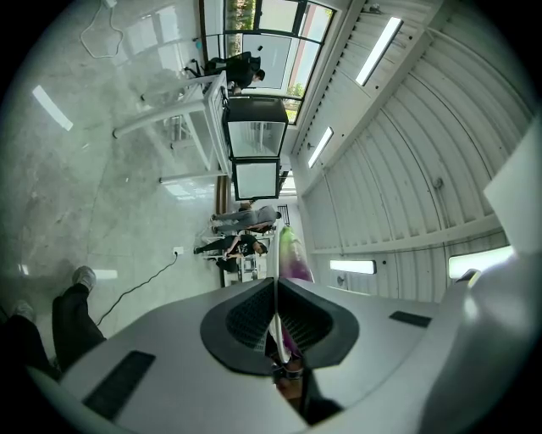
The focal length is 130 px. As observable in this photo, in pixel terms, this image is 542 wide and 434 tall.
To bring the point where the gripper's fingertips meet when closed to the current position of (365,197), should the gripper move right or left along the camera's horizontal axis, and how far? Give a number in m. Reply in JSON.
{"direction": "right", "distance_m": 1.631}

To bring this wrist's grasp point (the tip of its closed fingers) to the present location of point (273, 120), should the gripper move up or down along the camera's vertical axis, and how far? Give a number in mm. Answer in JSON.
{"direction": "up", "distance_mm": 735}

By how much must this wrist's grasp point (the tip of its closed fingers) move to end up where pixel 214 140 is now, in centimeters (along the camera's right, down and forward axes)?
(-41.5, -57.4, 66.4)

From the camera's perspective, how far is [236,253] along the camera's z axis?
2.30m

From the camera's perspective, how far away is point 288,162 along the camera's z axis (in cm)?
501.5

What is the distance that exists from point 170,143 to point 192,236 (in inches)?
52.34

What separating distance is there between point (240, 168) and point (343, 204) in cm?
236.5

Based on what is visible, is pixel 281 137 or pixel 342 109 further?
pixel 342 109

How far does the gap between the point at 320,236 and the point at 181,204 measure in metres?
3.51

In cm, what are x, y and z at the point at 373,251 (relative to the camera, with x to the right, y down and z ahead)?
(160.0, 58.4, 170.8)

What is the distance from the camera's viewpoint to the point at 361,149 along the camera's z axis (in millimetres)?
1901

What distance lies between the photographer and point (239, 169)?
1139 mm

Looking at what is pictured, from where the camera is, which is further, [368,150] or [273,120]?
[368,150]

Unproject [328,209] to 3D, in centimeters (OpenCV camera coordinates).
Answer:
(144.9, -13.6, 321.6)

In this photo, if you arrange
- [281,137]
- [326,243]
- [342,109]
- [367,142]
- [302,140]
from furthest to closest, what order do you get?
[302,140] → [326,243] → [342,109] → [367,142] → [281,137]

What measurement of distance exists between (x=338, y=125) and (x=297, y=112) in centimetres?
182.3

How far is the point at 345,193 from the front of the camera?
252.2cm

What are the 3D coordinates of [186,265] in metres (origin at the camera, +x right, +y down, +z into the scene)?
(-1.163, 0.686, 1.470)

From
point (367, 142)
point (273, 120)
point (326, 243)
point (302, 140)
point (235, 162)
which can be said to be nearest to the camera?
point (273, 120)

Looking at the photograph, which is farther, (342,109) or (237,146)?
(342,109)

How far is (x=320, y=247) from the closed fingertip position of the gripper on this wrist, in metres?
3.95

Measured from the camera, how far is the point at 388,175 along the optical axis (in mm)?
1469

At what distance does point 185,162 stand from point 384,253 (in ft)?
10.86

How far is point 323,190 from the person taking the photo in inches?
132.60

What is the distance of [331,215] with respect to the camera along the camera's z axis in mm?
3083

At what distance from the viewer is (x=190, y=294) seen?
4.538ft

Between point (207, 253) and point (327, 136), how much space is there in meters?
3.25
